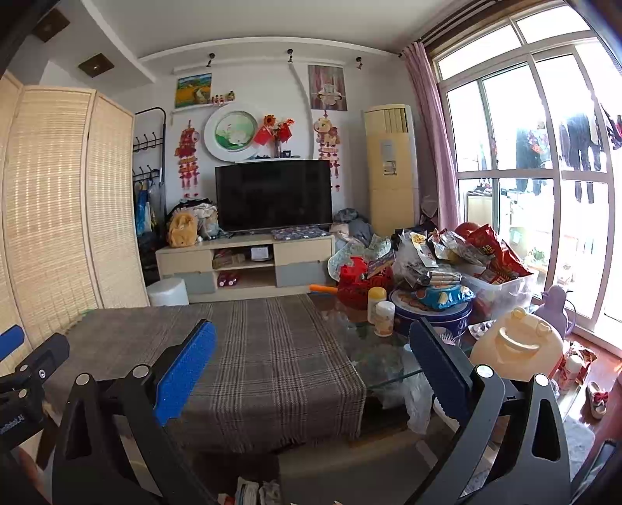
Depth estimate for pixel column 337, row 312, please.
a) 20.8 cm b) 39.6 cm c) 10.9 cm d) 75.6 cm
d)

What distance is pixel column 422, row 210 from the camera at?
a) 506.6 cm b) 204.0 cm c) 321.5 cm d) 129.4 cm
b)

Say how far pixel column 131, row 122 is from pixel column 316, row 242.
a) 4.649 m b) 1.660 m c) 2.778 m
b)

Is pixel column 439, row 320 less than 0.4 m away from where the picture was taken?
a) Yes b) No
b)

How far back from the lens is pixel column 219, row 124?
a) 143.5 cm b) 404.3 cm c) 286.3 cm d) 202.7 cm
d)

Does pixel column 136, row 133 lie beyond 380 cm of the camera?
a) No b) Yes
a)

